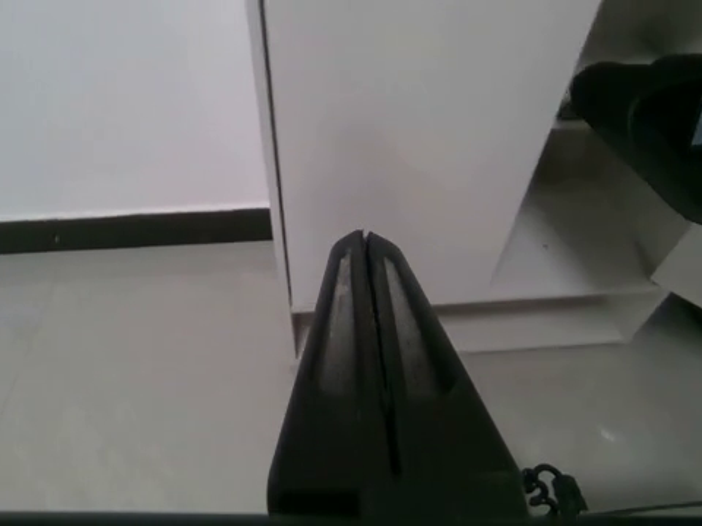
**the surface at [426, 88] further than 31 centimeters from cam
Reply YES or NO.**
YES.

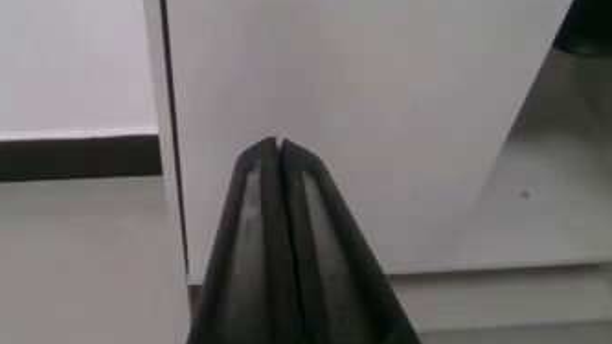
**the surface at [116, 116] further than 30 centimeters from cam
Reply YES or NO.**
YES.

